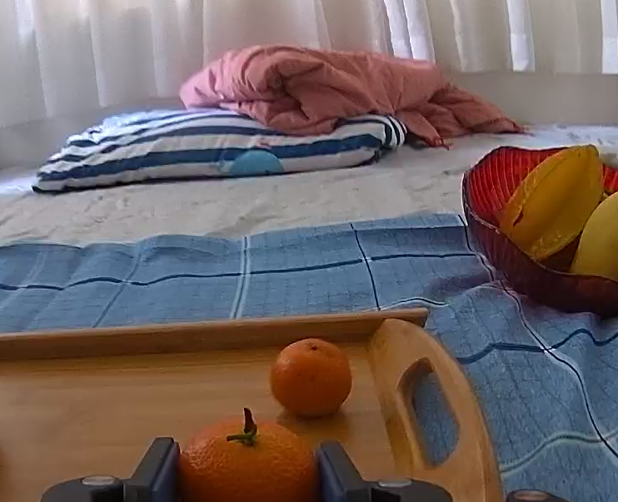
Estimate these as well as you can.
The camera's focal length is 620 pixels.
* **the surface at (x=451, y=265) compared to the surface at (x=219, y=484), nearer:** The surface at (x=219, y=484).
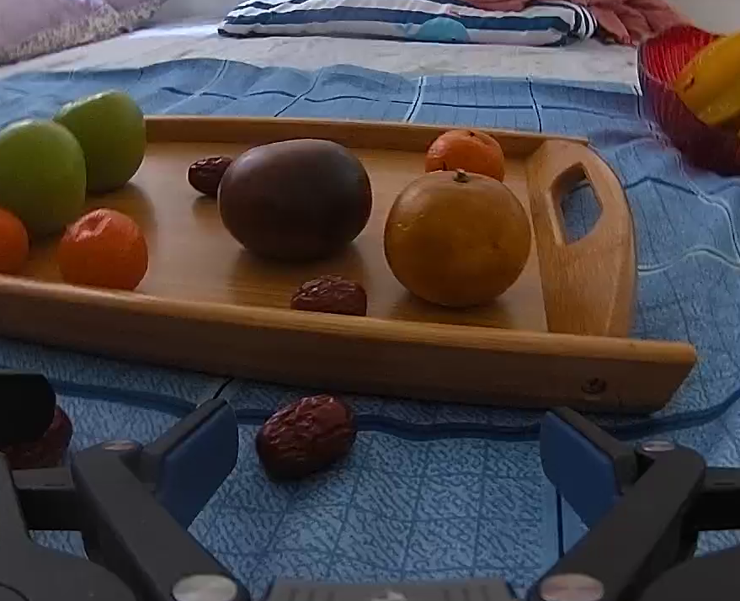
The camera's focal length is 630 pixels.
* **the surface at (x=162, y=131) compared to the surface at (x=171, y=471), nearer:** The surface at (x=171, y=471).
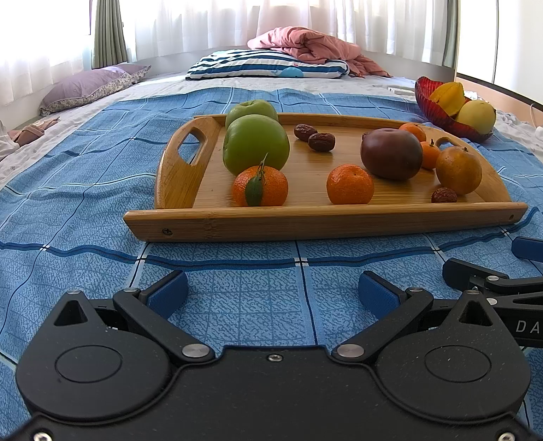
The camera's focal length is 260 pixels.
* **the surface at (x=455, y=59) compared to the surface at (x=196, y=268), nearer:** The surface at (x=196, y=268).
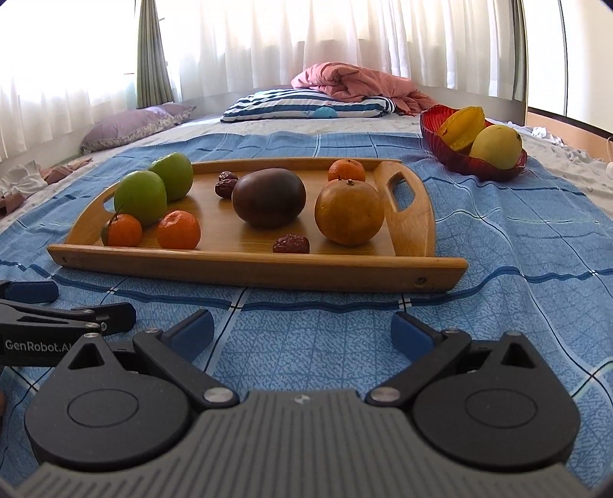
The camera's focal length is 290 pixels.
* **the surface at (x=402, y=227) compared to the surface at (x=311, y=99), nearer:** The surface at (x=402, y=227).
